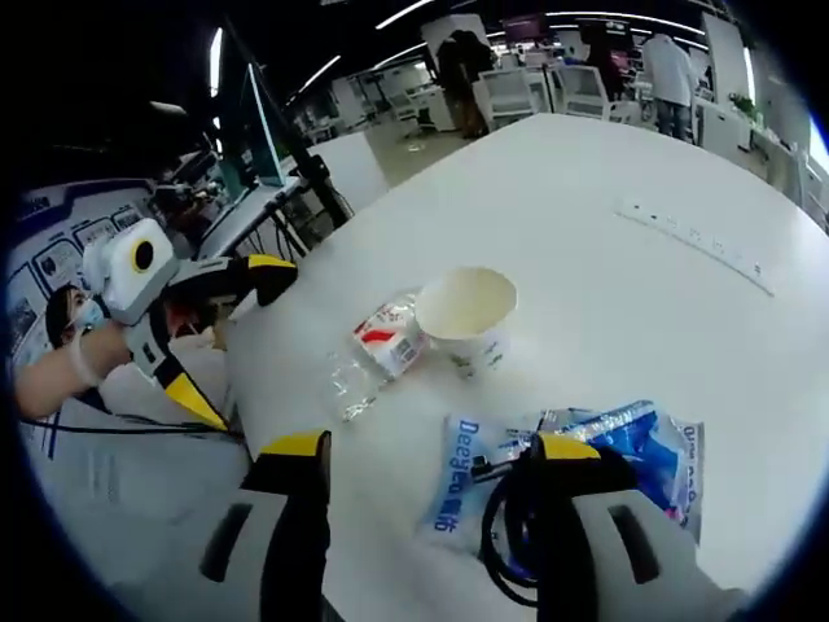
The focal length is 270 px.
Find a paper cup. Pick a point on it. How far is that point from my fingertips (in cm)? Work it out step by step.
Where the fingertips would meet: at (450, 426), depth: about 12.8 cm
Paper cup: at (461, 310), depth: about 19.2 cm
Ahead = object depth - fingertip depth = 19.2 - 12.8 = 6.4 cm
Right of the fingertips: about 1.3 cm
Down from the fingertips: about -5.9 cm
Total distance = sqrt(ahead^2 + right^2 + down^2) = sqrt(6.4^2 + 1.3^2 + (-5.9)^2) = 8.8 cm
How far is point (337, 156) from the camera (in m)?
1.60
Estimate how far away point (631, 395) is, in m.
0.17
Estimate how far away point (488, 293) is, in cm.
19.4
